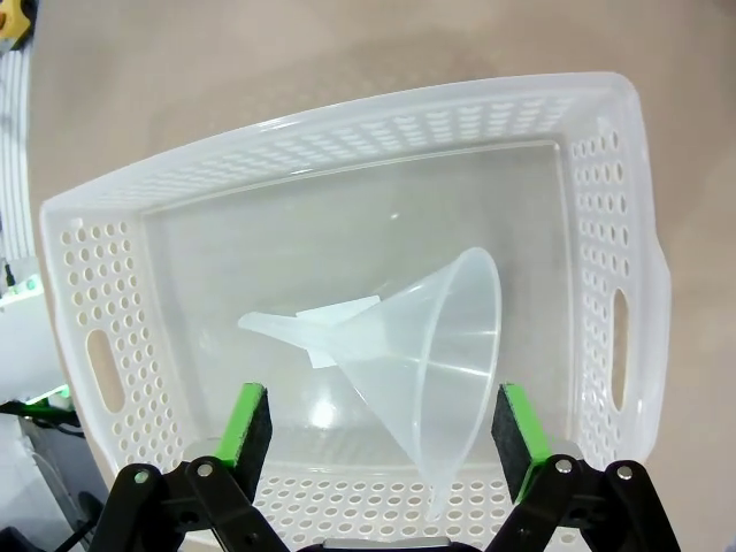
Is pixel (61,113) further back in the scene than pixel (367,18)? Yes
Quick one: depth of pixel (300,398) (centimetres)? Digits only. 25.2
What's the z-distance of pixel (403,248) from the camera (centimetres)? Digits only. 21.8
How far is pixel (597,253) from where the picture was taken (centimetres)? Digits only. 17.2
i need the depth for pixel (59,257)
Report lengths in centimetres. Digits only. 19.2
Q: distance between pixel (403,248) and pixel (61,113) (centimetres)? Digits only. 29.7
